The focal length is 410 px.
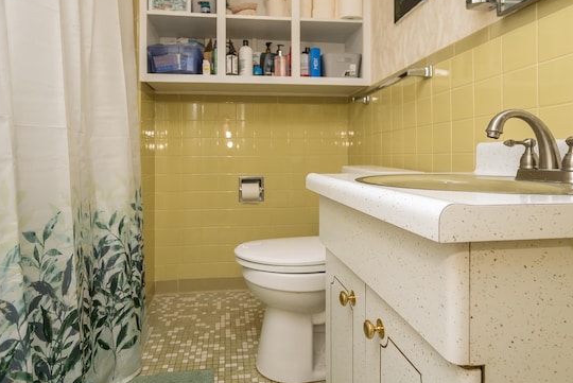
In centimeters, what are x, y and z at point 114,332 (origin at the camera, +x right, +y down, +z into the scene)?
(-60, 49, 146)

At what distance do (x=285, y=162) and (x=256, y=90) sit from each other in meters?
0.45

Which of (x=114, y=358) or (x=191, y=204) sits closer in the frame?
(x=114, y=358)

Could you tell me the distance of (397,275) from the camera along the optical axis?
1.88 ft

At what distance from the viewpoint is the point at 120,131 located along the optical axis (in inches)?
56.4

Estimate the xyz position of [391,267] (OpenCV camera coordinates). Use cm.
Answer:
(15, 11, 59)

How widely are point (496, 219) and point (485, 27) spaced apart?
90cm

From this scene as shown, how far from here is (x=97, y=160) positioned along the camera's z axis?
137cm

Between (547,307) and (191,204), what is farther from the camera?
(191,204)

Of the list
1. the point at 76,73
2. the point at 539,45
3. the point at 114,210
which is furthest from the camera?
the point at 114,210

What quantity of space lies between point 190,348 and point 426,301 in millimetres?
1495

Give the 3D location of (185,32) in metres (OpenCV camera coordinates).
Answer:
(-0.54, -0.86, 2.19)

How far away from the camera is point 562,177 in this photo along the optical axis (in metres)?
0.69

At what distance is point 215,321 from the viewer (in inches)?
79.3

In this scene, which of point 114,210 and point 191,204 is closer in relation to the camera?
point 114,210

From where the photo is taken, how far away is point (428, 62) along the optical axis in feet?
4.67

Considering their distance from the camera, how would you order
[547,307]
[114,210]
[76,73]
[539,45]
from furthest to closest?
[114,210], [76,73], [539,45], [547,307]

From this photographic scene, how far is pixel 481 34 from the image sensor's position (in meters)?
1.12

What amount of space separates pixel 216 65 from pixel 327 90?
629 mm

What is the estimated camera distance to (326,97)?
2.42 metres

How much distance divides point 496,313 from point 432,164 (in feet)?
3.38

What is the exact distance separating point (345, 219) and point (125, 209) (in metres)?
0.94

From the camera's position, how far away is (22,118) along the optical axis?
3.18 ft
